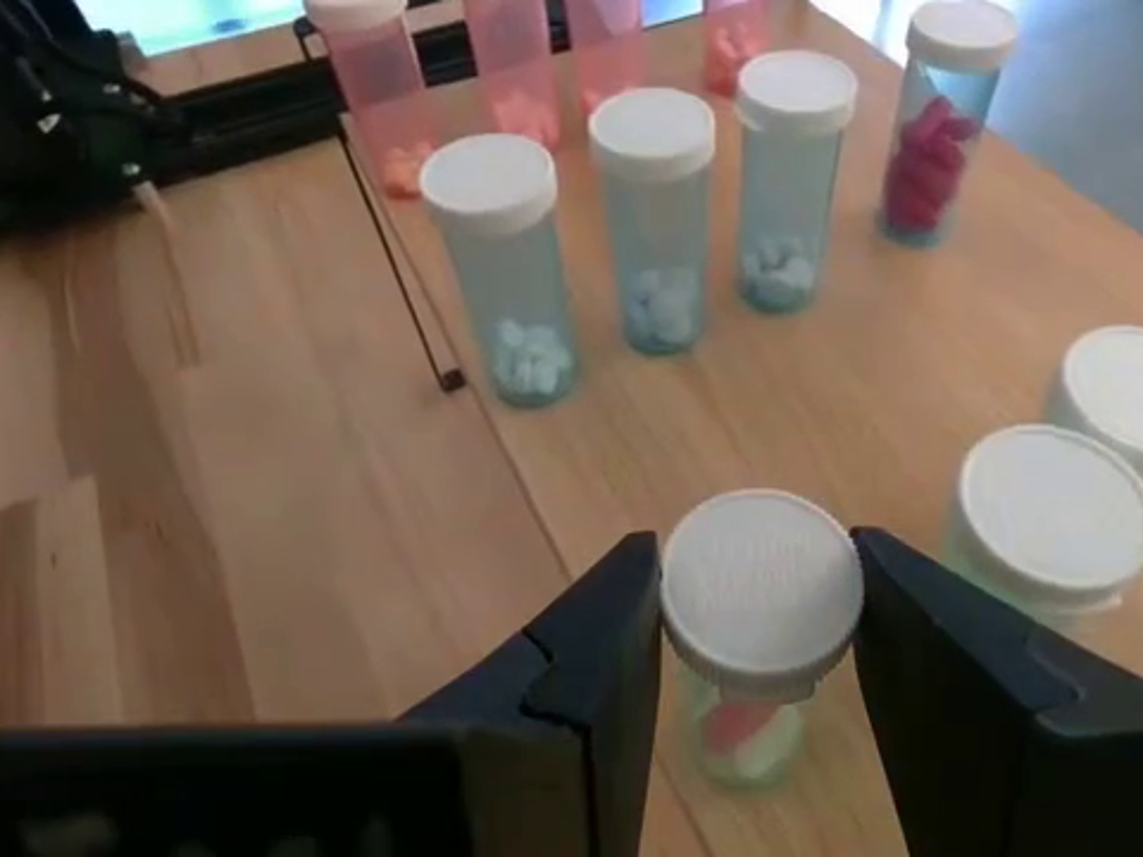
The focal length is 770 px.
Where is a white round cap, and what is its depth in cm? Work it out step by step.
Position in the image: (760, 560)
Endpoints: (763, 491), (763, 698)
Span in pixels = 698 - 491 = 207 px
True span ≈ 2.5 cm
Depth = focal length * true span / span in pixels = 770 * 2.5 / 207 = 9.3 cm
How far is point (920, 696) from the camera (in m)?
0.08
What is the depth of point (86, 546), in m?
0.34
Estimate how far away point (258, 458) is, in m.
0.37
